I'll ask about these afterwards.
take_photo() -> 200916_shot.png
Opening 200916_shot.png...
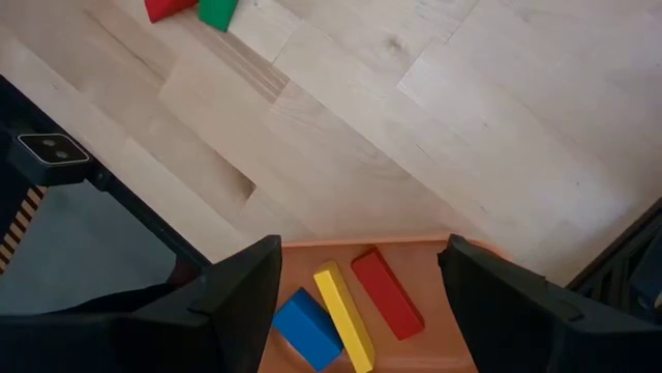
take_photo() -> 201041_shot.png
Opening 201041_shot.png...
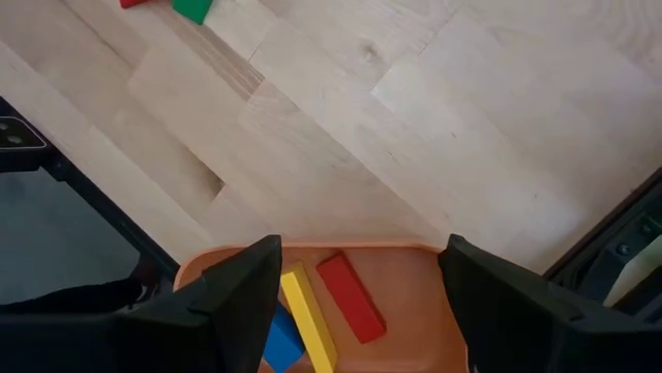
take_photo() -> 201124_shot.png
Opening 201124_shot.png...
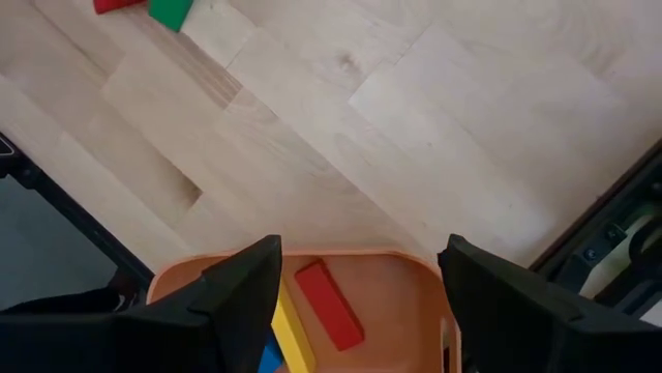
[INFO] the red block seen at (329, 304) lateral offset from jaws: left by 0.014 m
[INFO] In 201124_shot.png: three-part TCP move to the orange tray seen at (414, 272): right by 0.058 m; down by 0.109 m; forward by 0.144 m
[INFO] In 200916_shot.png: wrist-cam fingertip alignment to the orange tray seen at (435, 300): right by 0.076 m; down by 0.132 m
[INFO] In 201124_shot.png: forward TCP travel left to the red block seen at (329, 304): 0.131 m
